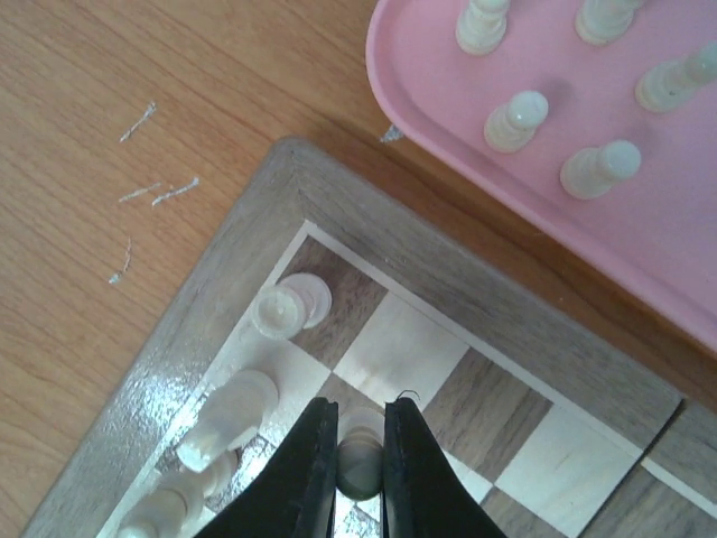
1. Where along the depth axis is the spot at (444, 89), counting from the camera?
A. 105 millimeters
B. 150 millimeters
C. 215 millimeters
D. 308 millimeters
B
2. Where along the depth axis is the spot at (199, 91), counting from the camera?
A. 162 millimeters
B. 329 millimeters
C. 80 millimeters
A
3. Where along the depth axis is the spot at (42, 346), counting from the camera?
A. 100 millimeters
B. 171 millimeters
B
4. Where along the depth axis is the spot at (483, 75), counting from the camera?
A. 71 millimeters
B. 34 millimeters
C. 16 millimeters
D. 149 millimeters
D
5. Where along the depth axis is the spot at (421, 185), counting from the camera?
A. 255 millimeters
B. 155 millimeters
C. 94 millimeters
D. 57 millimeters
B
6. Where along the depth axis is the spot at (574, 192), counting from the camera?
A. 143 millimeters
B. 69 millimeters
A
